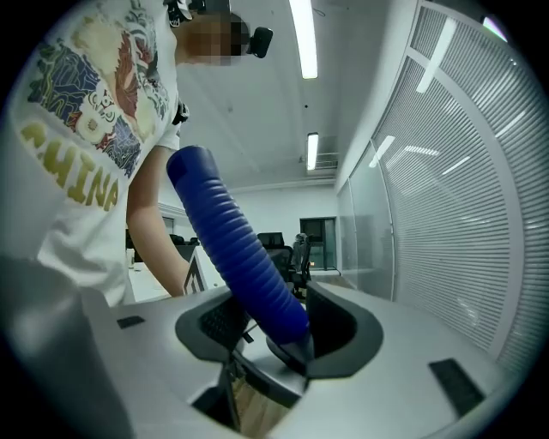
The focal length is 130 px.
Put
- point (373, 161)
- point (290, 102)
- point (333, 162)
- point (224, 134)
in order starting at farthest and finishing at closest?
1. point (333, 162)
2. point (224, 134)
3. point (290, 102)
4. point (373, 161)

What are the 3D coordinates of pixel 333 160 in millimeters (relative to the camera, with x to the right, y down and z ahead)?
(1799, -1939, 3789)

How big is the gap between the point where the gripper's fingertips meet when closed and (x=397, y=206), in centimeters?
188.8

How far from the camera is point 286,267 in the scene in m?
1.383

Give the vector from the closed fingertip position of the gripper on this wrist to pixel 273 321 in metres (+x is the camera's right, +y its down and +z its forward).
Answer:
(0.004, 0.013, -0.035)

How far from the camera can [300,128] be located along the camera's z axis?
9.189ft

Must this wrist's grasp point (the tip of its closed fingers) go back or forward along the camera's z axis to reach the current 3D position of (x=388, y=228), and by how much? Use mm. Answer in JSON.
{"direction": "forward", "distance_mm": 1373}

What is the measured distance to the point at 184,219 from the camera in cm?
462.8

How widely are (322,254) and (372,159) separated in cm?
343.7

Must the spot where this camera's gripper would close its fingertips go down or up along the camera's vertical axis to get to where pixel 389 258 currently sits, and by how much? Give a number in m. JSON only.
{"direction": "down", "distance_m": 0.462}

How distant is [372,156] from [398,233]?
1368 millimetres

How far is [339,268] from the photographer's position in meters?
4.144

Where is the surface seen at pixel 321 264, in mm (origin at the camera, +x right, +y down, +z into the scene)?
(1562, 1566, 4385)

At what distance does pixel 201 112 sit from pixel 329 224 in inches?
197.44

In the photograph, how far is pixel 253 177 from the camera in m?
4.929

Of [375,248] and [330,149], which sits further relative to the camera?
[330,149]

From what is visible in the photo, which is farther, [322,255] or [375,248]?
[322,255]

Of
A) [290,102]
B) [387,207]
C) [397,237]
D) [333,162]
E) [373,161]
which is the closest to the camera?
[397,237]

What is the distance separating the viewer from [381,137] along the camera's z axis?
1386mm

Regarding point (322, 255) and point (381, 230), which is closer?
point (381, 230)

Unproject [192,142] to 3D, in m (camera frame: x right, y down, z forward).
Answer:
(-2.505, -2.306, 3.095)

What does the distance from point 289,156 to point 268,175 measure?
4.174 ft

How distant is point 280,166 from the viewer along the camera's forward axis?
4.273m

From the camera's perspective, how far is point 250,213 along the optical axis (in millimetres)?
4943

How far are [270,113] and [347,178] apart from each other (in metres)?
2.529

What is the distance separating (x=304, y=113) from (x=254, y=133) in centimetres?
135.5

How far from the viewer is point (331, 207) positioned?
4333mm
